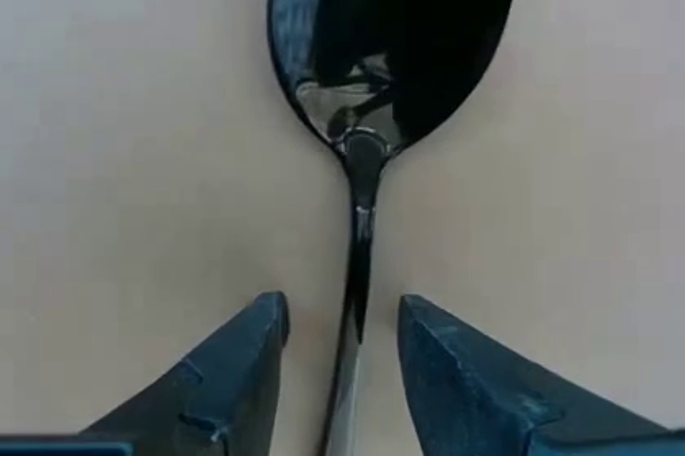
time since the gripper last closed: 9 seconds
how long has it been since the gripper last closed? 9 seconds
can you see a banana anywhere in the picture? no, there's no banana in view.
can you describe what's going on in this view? a dark, shiny spoon lies on a plain pale surface, with its bowl at the top and its handle running down toward the bottom. two dark gripper fingers are open on either side of the handle.
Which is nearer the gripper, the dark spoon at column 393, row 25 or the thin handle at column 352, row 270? thin handle
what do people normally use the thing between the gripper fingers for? it's a spoon, so it's normally used for eating, scooping or stirring food.
